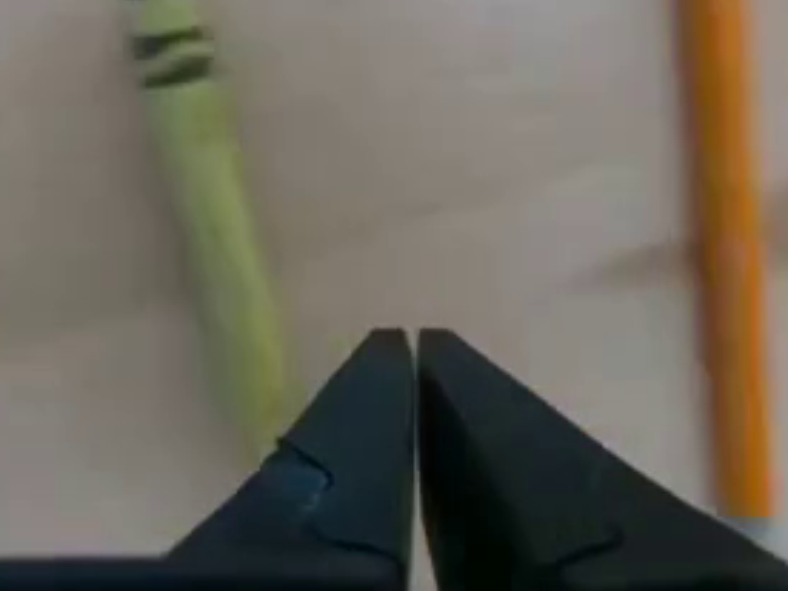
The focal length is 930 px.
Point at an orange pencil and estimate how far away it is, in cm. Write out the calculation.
Pixel: (715, 98)
Edges: (684, 114), (758, 109)
Span in pixels = sqrt((758 - 684)^2 + (114 - 109)^2) = 74 px
True span ≈ 1.1 cm
Distance from the camera = focal length * true span / span in pixels = 930 * 1.1 / 74 = 13.8 cm
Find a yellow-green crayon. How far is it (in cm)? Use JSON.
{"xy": [206, 192], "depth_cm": 12.3}
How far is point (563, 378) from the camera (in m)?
0.137
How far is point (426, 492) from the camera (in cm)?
8.9
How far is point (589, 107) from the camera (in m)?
0.132
